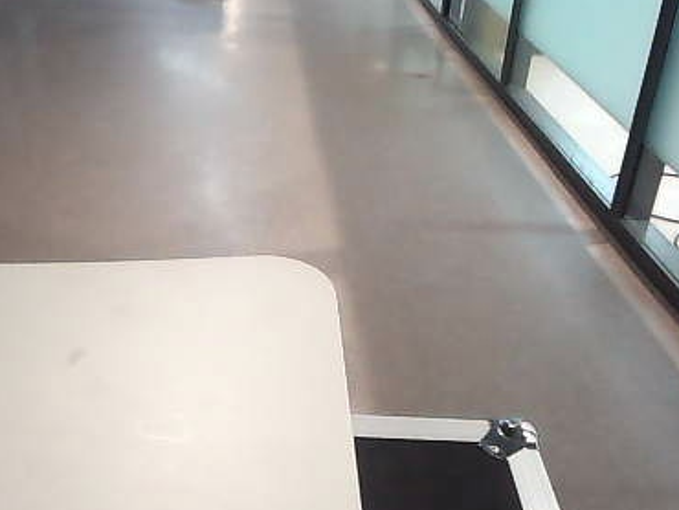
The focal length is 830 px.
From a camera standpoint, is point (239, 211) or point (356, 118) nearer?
point (239, 211)

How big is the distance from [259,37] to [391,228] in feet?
6.263

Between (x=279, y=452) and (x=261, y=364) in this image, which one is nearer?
(x=279, y=452)

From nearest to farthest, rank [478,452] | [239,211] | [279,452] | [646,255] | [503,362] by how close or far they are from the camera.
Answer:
[279,452] < [478,452] < [503,362] < [646,255] < [239,211]

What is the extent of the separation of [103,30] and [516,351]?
2759mm

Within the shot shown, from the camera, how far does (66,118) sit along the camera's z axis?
2.796 meters

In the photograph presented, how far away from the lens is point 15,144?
257.4cm

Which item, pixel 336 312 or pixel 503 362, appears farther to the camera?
pixel 503 362

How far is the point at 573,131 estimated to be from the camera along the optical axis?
277.0cm

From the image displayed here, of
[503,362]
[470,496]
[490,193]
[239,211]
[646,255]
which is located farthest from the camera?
[490,193]

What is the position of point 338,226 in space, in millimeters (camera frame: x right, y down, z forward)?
(-3, -75, 2218)

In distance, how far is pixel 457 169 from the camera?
2617 millimetres

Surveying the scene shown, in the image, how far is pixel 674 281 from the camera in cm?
196.8

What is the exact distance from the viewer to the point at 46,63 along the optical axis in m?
3.319

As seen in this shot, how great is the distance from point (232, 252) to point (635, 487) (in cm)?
105.1

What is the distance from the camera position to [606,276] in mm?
2084

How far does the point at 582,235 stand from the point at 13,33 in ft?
8.845

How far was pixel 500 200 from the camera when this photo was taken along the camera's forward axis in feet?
7.969

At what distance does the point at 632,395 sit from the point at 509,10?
193.4cm

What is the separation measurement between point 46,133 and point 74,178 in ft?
1.264

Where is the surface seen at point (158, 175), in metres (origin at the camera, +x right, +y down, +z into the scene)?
(-0.536, -0.238, 2.444)

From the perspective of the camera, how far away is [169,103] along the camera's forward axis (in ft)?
9.798

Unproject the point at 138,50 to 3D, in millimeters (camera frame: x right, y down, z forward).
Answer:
(-862, -879, 3542)
